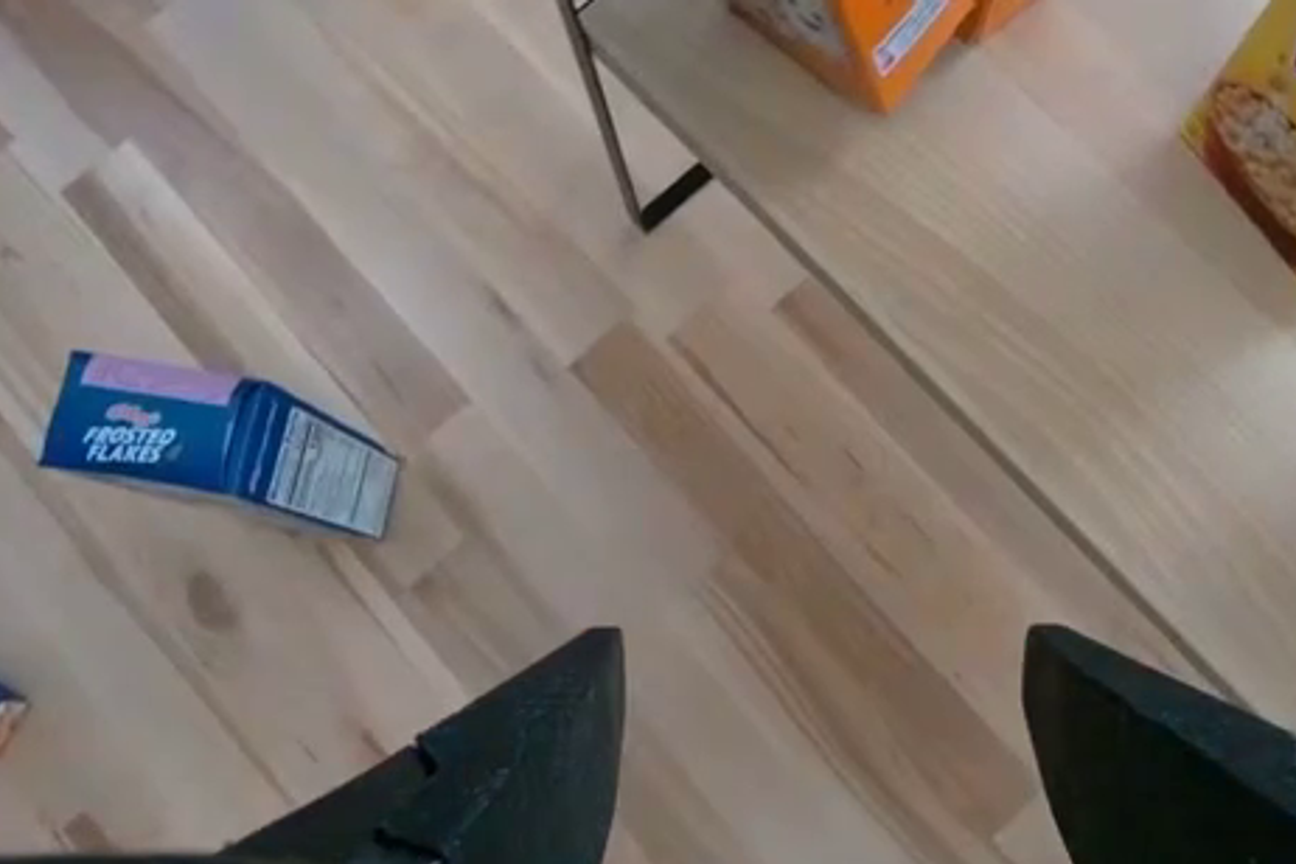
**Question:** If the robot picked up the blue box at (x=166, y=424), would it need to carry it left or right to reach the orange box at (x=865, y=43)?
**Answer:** right

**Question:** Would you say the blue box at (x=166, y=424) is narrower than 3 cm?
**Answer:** no

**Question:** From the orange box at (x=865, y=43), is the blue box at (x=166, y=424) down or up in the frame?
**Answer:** down

